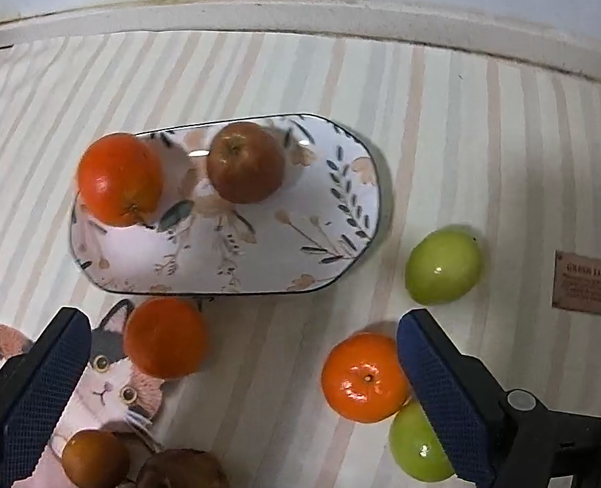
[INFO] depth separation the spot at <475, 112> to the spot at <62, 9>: 3.3 in
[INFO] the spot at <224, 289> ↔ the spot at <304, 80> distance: 8.9 in
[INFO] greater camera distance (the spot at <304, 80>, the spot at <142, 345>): the spot at <304, 80>
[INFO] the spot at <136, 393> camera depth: 12.4 in
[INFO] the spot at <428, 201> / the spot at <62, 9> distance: 21.0 in
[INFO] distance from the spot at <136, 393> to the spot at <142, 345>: 2.7 in
